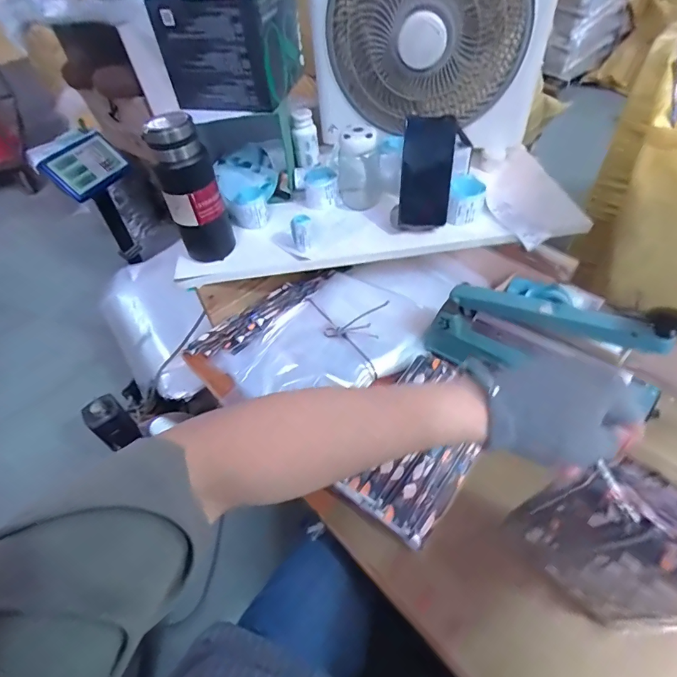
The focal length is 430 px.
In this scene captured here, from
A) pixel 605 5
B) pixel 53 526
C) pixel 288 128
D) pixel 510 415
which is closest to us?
pixel 53 526

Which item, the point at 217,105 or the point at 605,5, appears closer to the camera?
the point at 217,105

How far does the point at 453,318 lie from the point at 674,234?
11.61 inches

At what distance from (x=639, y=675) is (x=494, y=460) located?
257 mm

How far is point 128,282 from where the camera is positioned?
1128 mm

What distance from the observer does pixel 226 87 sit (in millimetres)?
679

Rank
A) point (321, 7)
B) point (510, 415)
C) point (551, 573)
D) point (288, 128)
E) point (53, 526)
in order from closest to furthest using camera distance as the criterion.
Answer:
point (53, 526) → point (510, 415) → point (551, 573) → point (321, 7) → point (288, 128)

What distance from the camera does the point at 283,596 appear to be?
537 millimetres

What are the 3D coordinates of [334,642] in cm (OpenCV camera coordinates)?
(-0.5, 37.3, 52.2)

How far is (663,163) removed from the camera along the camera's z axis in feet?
1.70

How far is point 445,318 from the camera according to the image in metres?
0.64

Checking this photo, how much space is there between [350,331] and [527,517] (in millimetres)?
352

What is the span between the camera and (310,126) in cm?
81.6

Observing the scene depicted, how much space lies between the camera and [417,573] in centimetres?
54.4

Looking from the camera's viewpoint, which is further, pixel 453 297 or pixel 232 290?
pixel 232 290

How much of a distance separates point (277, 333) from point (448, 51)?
543 millimetres

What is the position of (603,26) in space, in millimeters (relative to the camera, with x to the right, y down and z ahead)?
(1324, -1560, 2126)

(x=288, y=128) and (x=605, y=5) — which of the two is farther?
(x=605, y=5)

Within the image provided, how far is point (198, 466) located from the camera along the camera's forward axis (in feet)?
0.89

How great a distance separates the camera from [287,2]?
0.67 metres

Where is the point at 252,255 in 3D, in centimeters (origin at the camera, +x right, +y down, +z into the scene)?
(-14.6, -14.1, 72.6)

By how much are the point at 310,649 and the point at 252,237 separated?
602 millimetres

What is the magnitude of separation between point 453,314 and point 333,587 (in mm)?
408
